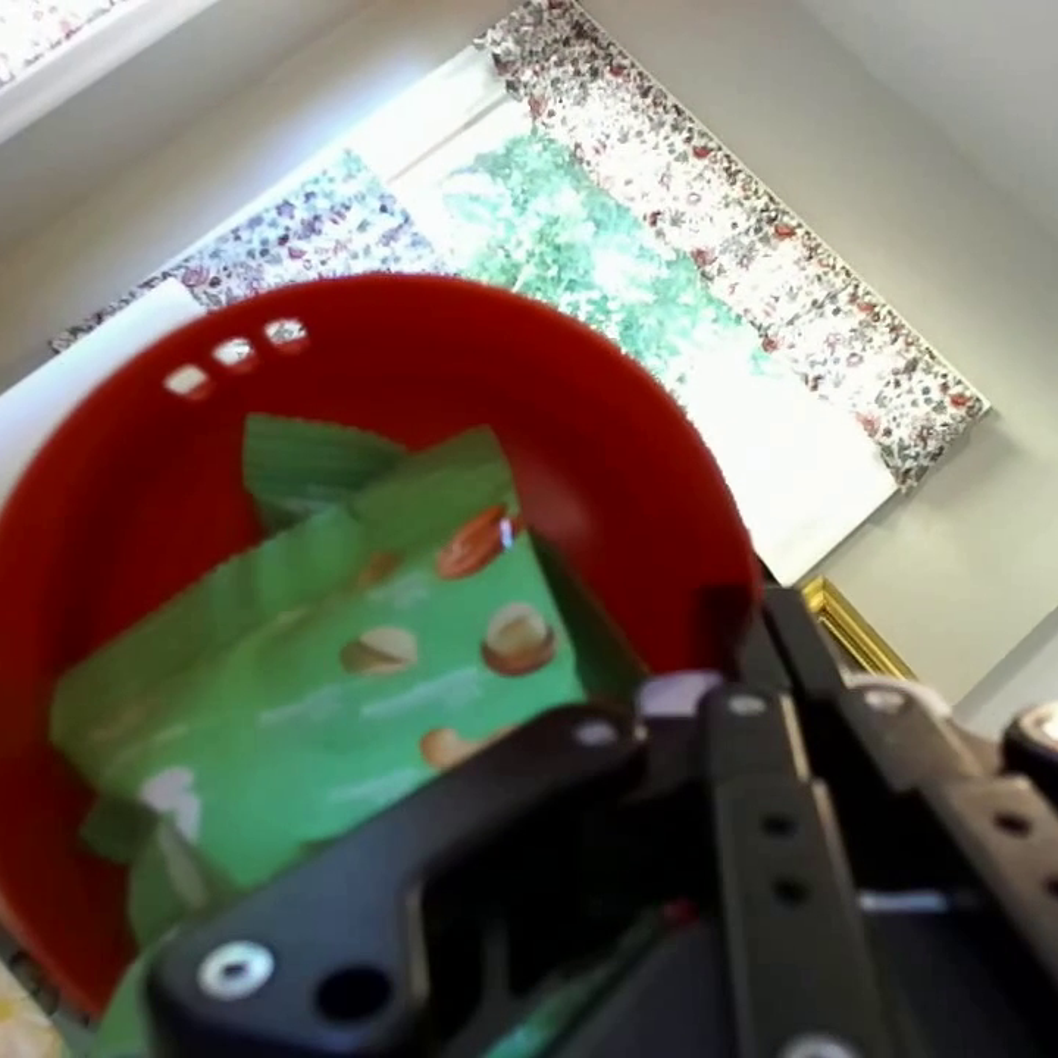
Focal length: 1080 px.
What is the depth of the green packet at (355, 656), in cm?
15.2
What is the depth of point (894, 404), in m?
2.189
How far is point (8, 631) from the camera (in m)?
0.157
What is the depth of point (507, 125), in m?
2.374
